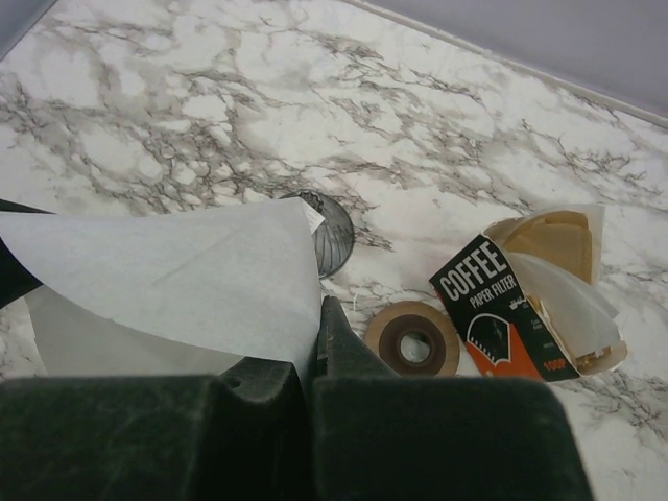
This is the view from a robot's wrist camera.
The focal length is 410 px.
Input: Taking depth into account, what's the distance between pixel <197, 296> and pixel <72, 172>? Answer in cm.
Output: My estimate is 46.5 cm.
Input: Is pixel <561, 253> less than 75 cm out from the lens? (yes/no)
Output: yes
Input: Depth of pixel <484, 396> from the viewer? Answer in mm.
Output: Somewhere near 32 mm.
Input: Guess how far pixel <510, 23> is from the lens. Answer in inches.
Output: Approximately 21.5 in.
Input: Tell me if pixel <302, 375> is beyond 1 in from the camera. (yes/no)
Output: yes
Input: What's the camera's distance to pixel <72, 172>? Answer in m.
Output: Estimated at 0.473 m.
